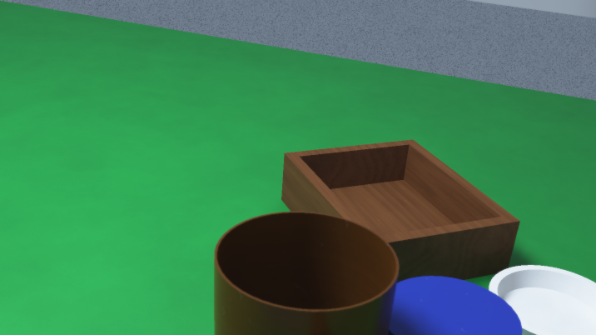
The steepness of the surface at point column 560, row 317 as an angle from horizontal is 0°.
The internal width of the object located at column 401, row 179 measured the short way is 8 cm.
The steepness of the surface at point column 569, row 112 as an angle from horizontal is 0°.
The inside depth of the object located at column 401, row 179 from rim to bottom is 3 cm.
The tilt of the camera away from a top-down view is 65°.
